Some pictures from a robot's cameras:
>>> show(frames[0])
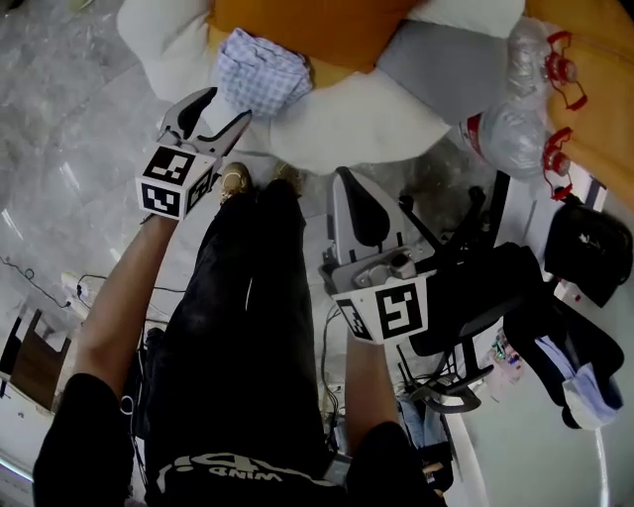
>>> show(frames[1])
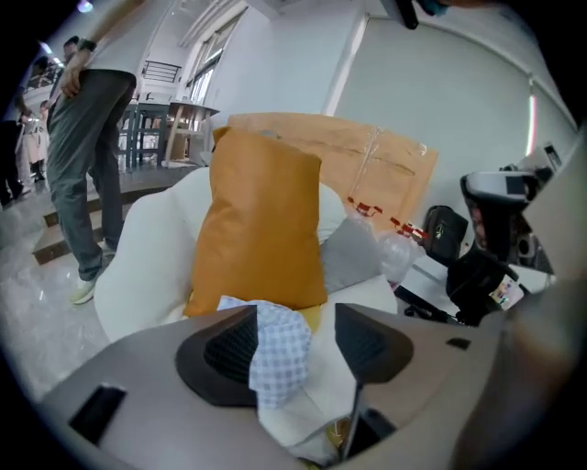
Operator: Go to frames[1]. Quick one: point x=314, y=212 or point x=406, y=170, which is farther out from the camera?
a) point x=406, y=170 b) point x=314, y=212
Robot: a
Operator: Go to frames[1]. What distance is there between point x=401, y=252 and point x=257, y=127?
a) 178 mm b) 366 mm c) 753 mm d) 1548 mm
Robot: d
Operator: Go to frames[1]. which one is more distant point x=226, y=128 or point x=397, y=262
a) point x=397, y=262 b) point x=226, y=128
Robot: a
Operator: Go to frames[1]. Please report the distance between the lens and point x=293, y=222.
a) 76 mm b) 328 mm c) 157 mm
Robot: b
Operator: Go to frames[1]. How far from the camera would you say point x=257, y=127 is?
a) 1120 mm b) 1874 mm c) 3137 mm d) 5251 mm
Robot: a
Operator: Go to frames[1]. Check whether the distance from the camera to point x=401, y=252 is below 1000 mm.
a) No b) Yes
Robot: b
